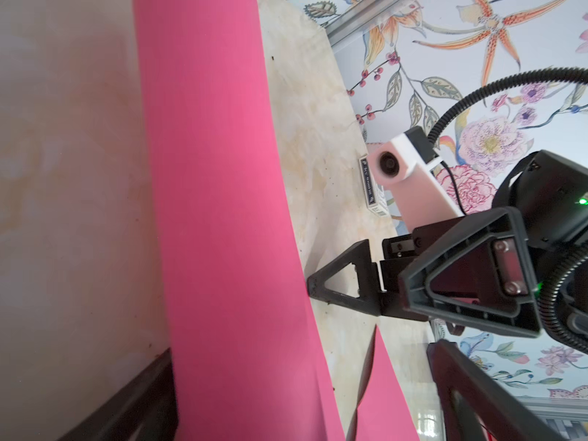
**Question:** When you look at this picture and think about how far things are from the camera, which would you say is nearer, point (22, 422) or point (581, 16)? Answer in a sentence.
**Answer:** Point (22, 422) is closest.

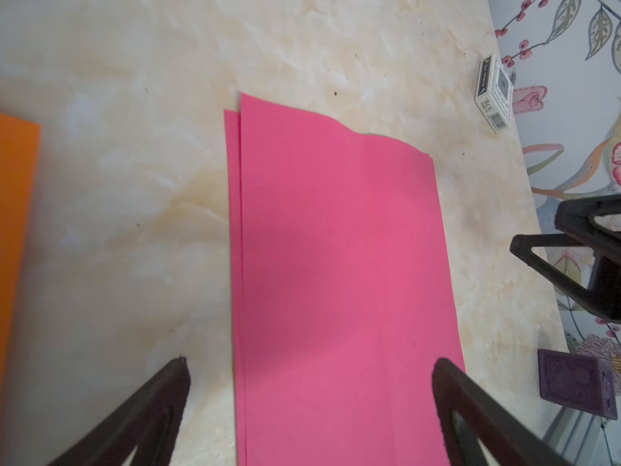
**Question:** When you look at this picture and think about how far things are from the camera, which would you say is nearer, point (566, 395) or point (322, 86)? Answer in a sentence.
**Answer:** Point (322, 86) is closest.

